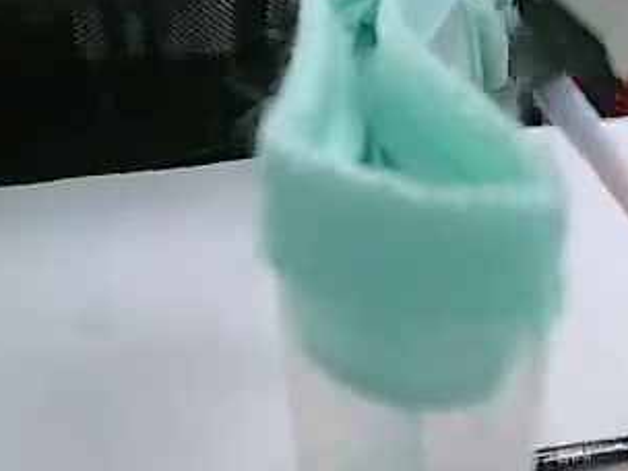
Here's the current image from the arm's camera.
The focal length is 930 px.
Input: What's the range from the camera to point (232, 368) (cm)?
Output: 38.6 centimeters
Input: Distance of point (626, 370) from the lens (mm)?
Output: 378 millimeters
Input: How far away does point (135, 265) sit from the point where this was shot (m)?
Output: 0.449 meters
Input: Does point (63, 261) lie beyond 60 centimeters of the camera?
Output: no
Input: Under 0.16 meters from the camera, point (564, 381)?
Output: no
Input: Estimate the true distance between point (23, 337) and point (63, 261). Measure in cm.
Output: 5.5 centimeters
